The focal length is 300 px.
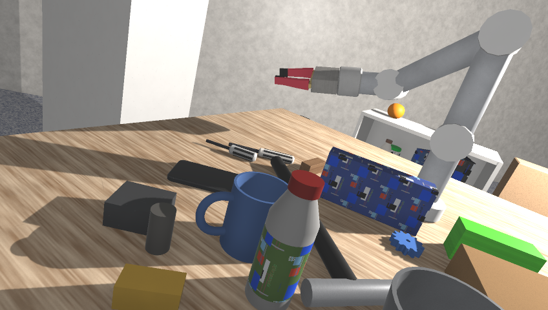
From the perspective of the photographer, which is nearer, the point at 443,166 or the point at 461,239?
the point at 461,239

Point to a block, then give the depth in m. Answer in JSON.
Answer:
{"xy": [313, 165], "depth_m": 0.608}

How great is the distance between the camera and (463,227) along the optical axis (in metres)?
0.461

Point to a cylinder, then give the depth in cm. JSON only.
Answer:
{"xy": [160, 228], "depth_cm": 30.6}

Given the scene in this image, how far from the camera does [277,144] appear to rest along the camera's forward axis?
0.744 meters

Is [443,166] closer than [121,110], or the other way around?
[443,166]

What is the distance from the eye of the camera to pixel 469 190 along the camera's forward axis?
83.1 centimetres

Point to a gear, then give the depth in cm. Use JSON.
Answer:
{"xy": [406, 244], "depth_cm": 45.1}

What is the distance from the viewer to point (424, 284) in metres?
0.230

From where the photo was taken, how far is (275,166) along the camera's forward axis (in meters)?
0.574

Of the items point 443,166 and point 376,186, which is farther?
point 443,166

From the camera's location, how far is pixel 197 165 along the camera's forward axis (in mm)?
513

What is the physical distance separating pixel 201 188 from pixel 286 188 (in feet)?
0.511

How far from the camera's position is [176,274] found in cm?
27.1

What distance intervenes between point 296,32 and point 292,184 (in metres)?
2.722

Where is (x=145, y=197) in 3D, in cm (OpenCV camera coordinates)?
(-14.8, 5.0, 35.2)

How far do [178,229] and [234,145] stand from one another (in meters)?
0.270

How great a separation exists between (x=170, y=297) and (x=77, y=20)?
152.0 cm

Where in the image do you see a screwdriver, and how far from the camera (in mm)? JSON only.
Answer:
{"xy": [237, 151], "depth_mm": 601}

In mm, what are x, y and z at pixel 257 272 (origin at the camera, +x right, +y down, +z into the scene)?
(-15, 109, 283)

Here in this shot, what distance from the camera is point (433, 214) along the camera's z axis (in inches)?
22.09
